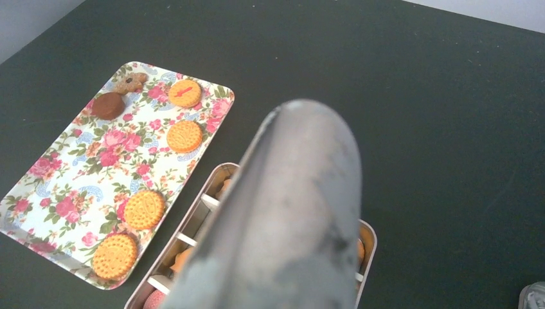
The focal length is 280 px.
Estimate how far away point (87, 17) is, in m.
0.556
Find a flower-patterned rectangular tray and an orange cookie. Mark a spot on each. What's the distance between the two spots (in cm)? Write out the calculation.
Flower-patterned rectangular tray: at (110, 159), depth ~ 38.4 cm
Orange cookie: at (184, 135), depth ~ 37.9 cm
Difference across the image ~ 10.9 cm
Depth difference = 38.4 - 37.9 = 0.5 cm
Distance = sqrt(difference across the image**2 + depth difference**2) = sqrt(10.9**2 + 0.5**2) = 10.9 cm
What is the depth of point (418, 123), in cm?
37.6
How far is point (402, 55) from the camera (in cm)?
43.9
